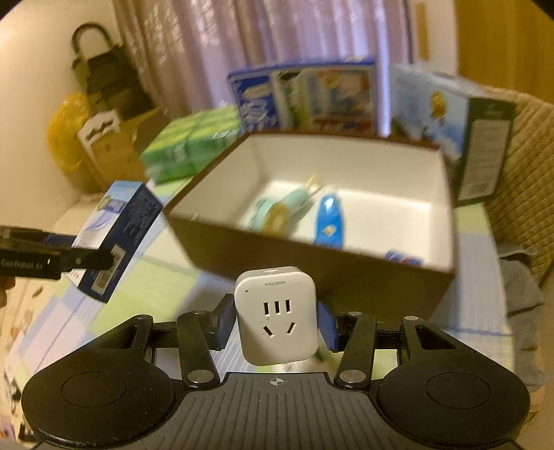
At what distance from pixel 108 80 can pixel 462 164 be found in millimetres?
1997

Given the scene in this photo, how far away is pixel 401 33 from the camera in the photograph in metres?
0.709

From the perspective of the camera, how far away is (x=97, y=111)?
1222mm

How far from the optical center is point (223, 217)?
0.424 meters

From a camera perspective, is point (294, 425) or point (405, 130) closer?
point (294, 425)

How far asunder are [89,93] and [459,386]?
6.432ft

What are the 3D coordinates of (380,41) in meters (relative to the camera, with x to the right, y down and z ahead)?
(0.434, -0.829, 0.787)

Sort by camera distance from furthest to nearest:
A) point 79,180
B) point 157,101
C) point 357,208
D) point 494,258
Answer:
point 157,101 → point 79,180 → point 357,208 → point 494,258

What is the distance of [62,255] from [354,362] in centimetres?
20.5

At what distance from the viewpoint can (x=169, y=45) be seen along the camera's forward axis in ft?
3.926

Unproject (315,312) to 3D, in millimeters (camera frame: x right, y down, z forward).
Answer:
(19, 35, 122)

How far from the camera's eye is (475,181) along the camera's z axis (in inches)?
13.10

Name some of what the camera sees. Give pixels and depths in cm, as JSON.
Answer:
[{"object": "open white-lined box", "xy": [349, 162], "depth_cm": 40.9}, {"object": "white square plastic socket adapter", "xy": [276, 315], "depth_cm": 12.0}]

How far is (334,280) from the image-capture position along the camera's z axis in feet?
0.821

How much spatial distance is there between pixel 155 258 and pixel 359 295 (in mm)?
347

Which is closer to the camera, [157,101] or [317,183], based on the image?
[317,183]

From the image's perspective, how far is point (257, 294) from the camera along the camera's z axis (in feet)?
0.392

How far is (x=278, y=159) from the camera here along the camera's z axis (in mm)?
466
